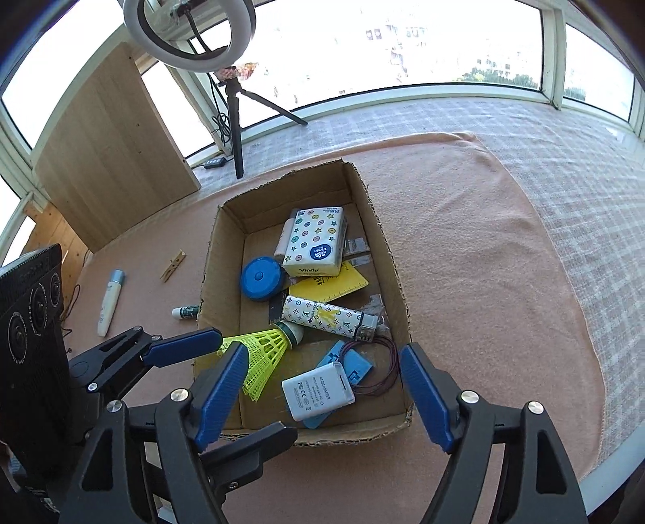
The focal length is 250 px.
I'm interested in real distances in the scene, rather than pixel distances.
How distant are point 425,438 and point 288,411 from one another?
122 millimetres

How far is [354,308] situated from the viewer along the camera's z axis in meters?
0.230

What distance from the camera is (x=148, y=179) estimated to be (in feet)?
1.386

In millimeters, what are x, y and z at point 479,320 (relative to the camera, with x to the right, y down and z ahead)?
(141, 37, 192)

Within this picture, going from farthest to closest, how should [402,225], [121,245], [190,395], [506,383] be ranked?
1. [121,245]
2. [402,225]
3. [506,383]
4. [190,395]

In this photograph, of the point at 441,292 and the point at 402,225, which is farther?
the point at 402,225

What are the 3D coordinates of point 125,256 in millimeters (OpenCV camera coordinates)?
(-472, -55, 453)

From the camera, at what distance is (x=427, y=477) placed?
143 millimetres

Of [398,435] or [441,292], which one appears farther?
[441,292]

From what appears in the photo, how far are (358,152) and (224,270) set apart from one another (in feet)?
0.886

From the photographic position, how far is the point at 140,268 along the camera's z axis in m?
0.399

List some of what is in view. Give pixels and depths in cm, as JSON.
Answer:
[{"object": "white rectangular power adapter", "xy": [319, 391], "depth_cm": 17.0}, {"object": "brown cardboard box", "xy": [211, 259], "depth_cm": 24.4}]

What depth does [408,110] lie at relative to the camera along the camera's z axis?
0.400 m

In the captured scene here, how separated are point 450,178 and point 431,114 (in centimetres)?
21.7

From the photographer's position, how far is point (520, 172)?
0.256m

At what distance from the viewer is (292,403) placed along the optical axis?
17.2 cm

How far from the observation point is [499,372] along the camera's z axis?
0.165 meters

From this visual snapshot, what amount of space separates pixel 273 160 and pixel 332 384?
0.406 meters
